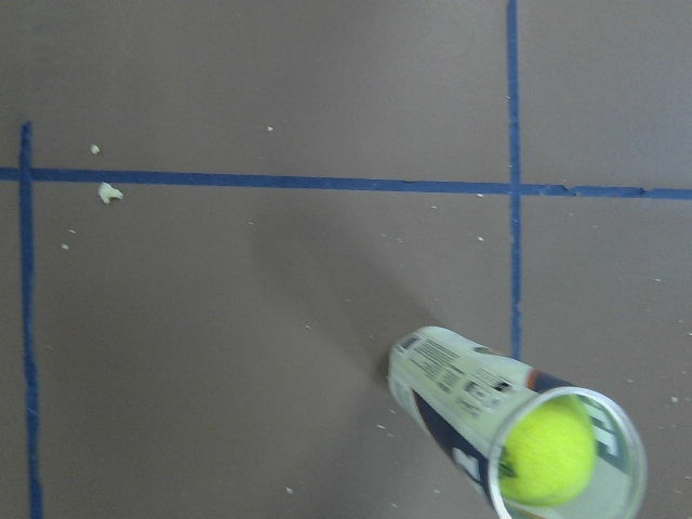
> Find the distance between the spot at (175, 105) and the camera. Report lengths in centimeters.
The distance from the camera to the spot at (175, 105) is 39.2 cm.
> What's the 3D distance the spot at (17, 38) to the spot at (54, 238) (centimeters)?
The distance of the spot at (17, 38) from the spot at (54, 238) is about 15.4 cm.
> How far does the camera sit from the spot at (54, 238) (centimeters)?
The distance from the camera to the spot at (54, 238) is 38.4 cm.
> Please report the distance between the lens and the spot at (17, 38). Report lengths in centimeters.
From the lens, the spot at (17, 38) is about 37.8 cm away.
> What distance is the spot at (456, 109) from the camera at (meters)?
In this image, the depth of the spot at (456, 109) is roughly 0.417 m.
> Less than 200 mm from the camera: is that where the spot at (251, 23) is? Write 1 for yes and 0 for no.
0
